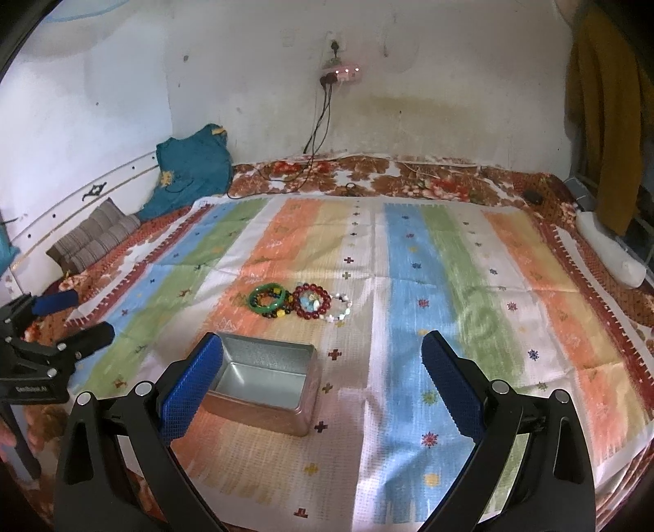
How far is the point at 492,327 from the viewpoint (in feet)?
1.15

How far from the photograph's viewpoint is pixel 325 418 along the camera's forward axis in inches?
10.24

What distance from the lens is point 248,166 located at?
109.2 cm

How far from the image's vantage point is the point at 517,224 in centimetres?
62.5

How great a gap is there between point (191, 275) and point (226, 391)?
31.4cm

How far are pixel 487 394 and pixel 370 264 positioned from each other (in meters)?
0.45

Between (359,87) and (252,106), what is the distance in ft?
1.66

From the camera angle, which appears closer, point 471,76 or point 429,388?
point 429,388

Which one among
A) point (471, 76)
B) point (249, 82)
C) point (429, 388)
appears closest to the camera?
point (429, 388)

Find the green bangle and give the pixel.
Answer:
(268, 298)

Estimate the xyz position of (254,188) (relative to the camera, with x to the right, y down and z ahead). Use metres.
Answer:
(-0.287, -0.317, 0.946)

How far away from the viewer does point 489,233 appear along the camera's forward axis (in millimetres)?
598

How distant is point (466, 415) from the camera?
65 millimetres

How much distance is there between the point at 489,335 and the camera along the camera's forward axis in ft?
1.11

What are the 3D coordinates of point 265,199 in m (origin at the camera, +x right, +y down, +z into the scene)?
(-0.211, -0.235, 0.831)

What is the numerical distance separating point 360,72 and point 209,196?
81.4 centimetres

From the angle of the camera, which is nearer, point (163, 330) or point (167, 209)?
point (163, 330)

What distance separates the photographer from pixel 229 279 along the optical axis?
50.0 cm
